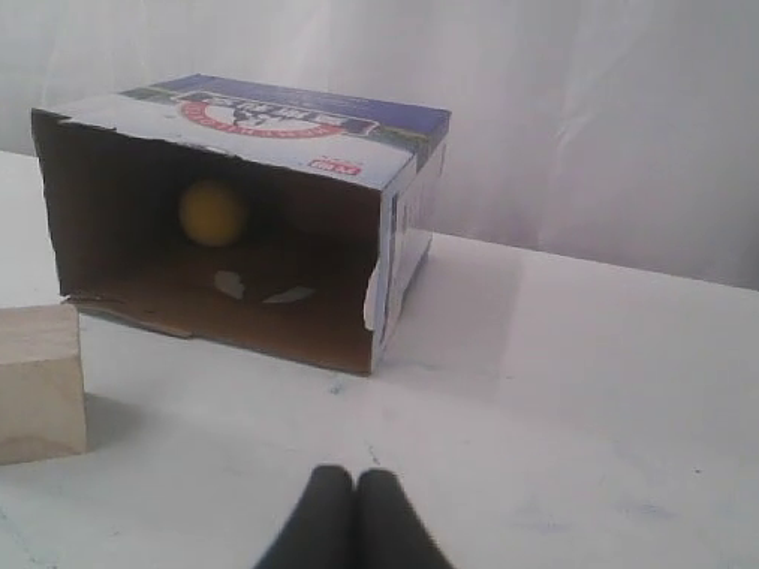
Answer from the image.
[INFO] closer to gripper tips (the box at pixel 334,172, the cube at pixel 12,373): The cube
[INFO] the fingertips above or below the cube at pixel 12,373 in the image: Below
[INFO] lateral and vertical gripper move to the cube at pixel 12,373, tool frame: Left 6.5 inches, down 3.0 inches
